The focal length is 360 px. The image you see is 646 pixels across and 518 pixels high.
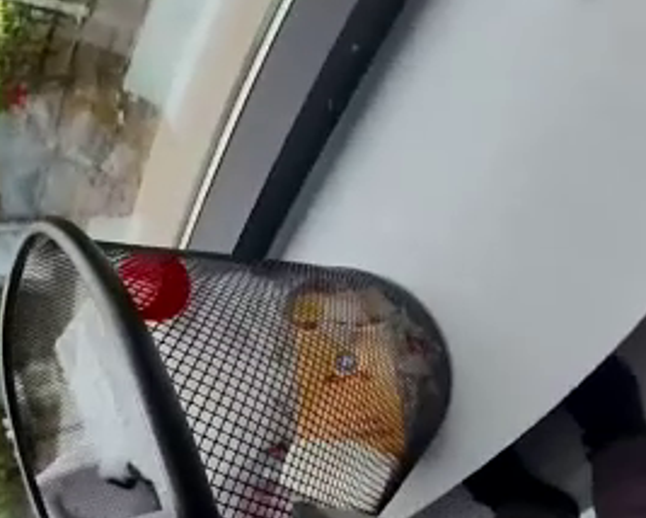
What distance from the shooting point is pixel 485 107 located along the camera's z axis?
27.0 cm

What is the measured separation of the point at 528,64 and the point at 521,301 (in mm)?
169

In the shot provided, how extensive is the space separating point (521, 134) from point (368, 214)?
0.431ft

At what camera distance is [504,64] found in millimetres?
261

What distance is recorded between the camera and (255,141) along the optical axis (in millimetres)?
325

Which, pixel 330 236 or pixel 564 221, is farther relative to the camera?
pixel 330 236

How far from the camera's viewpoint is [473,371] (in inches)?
10.53

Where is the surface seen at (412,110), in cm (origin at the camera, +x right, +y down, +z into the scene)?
(7.4, -12.1, 30.0)

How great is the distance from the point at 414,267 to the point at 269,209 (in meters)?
0.142

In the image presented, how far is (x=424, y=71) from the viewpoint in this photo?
0.294 m

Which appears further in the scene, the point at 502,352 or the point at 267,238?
the point at 267,238

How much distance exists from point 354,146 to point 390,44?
0.094 metres

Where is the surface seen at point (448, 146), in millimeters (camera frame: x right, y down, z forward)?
(97, -87, 285)

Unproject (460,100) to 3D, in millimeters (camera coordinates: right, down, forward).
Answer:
(107, -122, 280)

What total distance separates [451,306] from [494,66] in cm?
18.2

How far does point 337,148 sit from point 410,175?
73mm

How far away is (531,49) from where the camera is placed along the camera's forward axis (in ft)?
0.820

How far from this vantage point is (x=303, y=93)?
0.299 metres

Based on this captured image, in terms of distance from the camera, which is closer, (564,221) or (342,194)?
(564,221)

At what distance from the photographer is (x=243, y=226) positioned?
337 mm

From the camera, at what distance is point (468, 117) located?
277 millimetres
